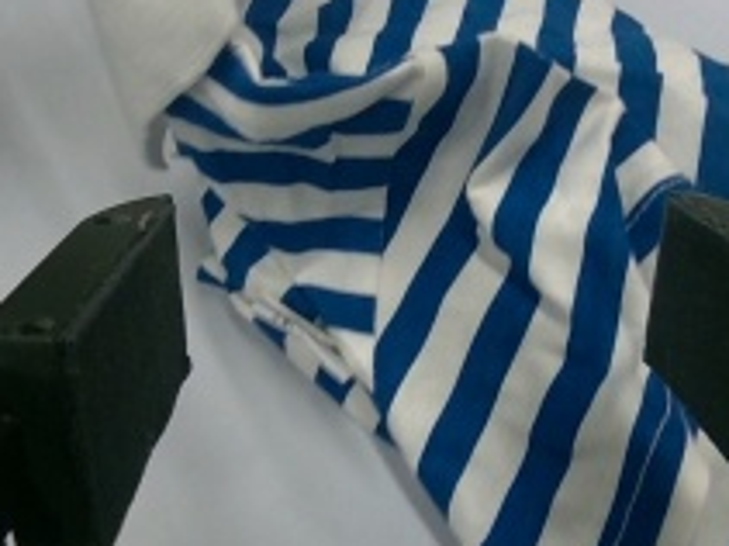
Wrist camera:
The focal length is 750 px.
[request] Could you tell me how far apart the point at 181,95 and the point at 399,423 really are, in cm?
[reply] 9.2cm
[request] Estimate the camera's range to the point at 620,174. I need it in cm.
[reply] 15.5cm
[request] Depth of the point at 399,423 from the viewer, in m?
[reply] 0.154m
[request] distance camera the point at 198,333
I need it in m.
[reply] 0.200m
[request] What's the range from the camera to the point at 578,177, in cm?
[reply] 15.5cm
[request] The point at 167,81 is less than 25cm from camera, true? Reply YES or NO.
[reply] YES
